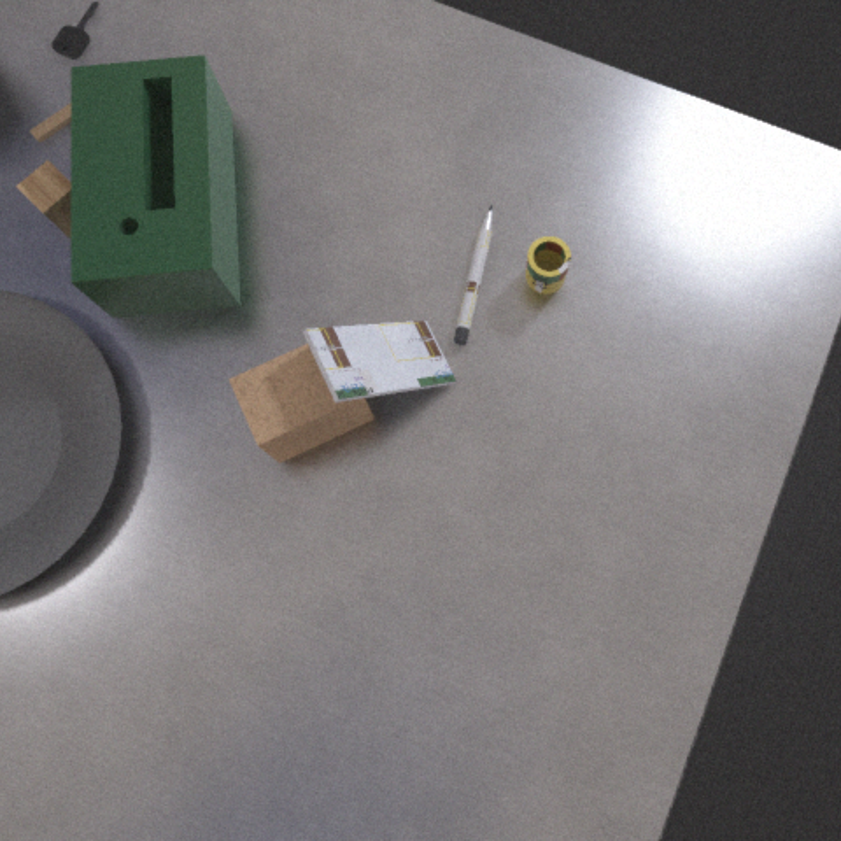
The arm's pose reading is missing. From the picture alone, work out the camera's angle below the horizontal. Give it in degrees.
around 76 degrees

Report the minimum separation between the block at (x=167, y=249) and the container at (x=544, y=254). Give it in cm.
around 22.1 cm

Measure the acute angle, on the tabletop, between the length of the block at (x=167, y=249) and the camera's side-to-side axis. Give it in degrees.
around 85 degrees

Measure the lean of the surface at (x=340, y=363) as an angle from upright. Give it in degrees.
around 44 degrees

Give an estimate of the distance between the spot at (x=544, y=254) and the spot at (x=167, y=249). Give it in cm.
around 27.4 cm

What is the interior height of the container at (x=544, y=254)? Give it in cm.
around 3.3 cm

